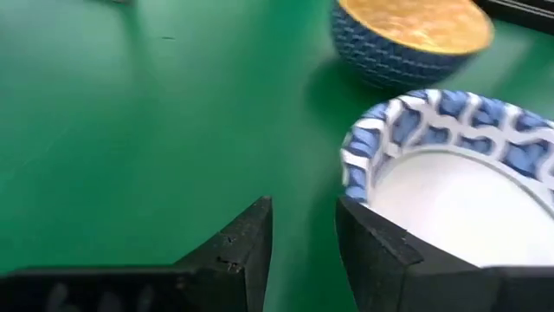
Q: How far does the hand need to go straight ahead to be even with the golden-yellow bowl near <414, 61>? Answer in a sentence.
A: Along the tool axis, the golden-yellow bowl near <414, 61> sits beyond the tool tip by 9.9cm.
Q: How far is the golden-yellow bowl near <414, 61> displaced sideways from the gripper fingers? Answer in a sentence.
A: Lining my fingers up with the golden-yellow bowl near <414, 61> takes a sideways move of 7.9cm to the right.
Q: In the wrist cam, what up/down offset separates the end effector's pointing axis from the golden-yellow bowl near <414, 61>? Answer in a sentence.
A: In the end effector frame, the vertical misalignment between the approach axis and the golden-yellow bowl near <414, 61> is 5.3cm up.
